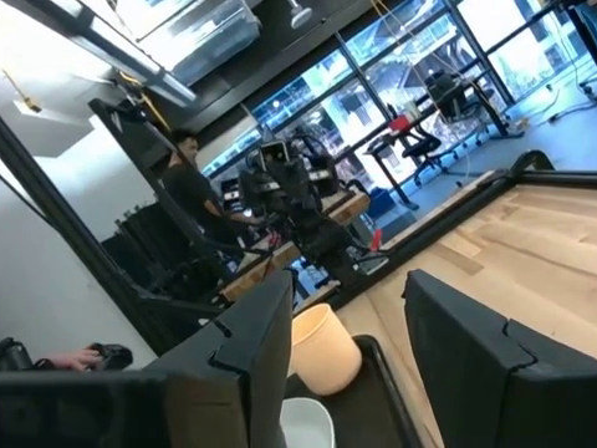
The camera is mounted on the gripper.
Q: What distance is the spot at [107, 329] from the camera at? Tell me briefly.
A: I'd say 361 centimetres.
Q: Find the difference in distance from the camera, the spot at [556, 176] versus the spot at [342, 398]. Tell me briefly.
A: About 15 centimetres.
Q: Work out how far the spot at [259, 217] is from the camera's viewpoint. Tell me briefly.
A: Maybe 64 centimetres.
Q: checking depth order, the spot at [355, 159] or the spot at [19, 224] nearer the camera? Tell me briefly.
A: The spot at [19, 224] is closer to the camera.
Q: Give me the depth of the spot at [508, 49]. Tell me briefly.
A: Somewhere near 409 centimetres.
